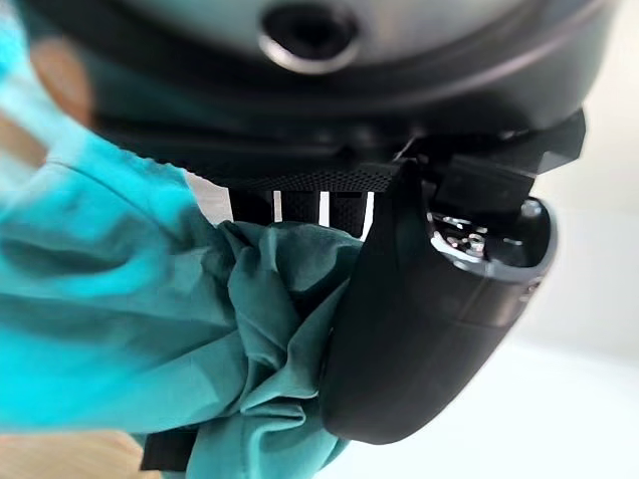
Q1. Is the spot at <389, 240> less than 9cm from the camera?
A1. yes

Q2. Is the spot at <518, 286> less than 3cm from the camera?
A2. no

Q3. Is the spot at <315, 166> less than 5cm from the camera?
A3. no

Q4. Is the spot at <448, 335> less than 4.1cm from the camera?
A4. no

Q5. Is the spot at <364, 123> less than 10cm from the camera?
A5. yes

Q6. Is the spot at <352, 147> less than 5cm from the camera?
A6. no

